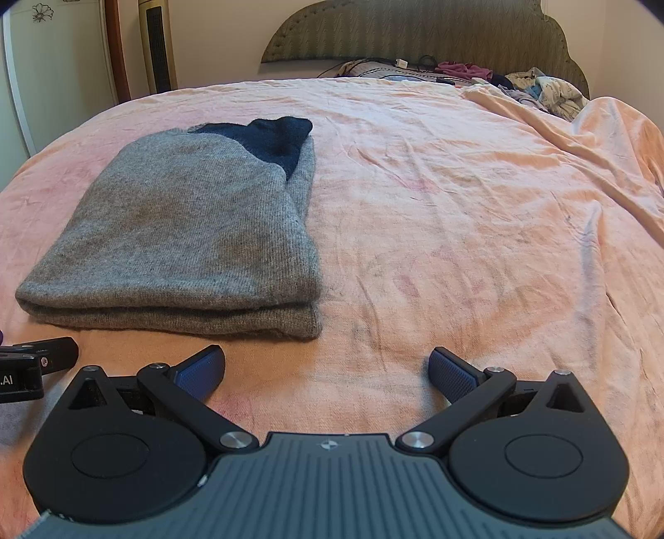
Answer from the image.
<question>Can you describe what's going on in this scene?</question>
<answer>A black gripper with two open jaws is held over a bed covered in a wrinkled peach-pink sheet. A folded grey knit item with a dark navy part lies on the left side of the bed. At the far end, a pile of assorted fabrics and other items sits in front of a scalloped headboard.</answer>
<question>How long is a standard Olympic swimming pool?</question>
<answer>50 metres</answer>
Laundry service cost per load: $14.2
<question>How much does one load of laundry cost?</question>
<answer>$14.2 per load</answer>
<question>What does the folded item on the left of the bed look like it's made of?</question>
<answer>It looks like a soft knitted fabric, possibly wool or a wool blend.</answer>
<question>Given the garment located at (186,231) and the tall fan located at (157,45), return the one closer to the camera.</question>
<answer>garment</answer>
